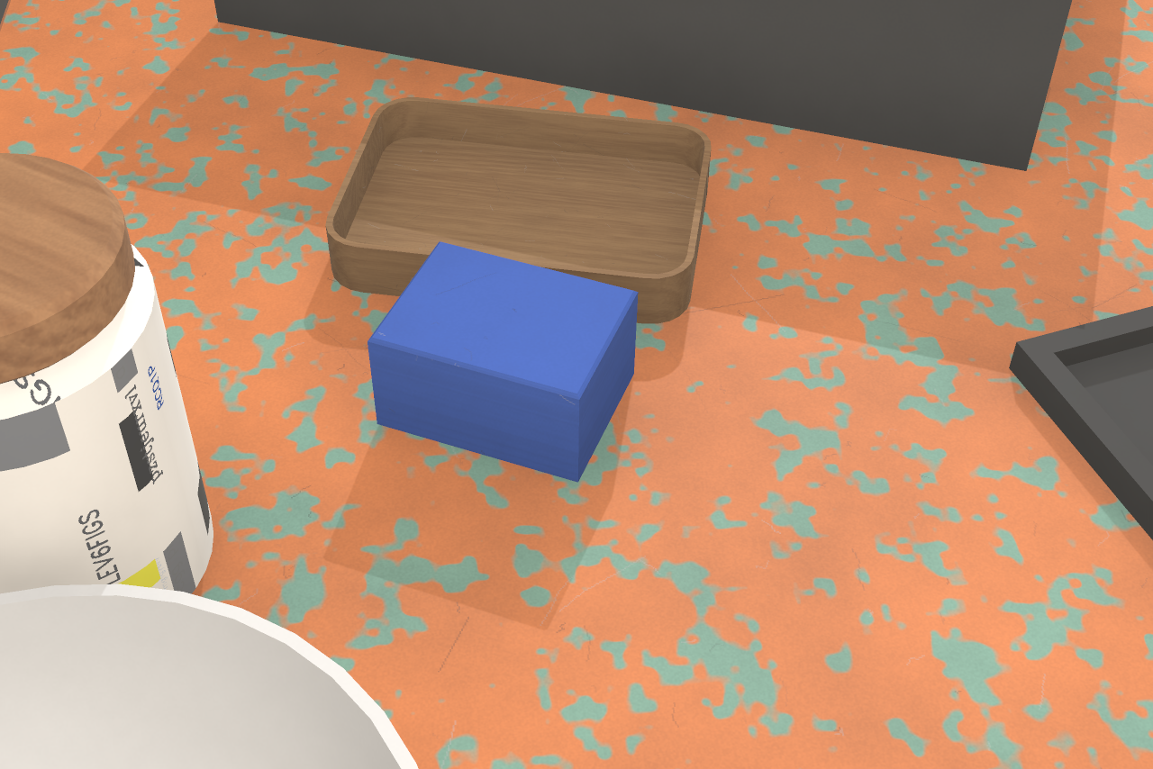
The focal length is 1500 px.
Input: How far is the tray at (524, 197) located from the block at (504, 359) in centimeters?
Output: 11.2 cm.
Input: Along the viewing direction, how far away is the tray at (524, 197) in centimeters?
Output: 48.3 cm.
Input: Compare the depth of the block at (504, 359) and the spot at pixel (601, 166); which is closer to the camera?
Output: The block at (504, 359).
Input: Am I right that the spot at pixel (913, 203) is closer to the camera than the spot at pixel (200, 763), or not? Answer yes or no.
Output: No.
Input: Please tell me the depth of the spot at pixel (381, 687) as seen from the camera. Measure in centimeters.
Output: 35.1 cm.
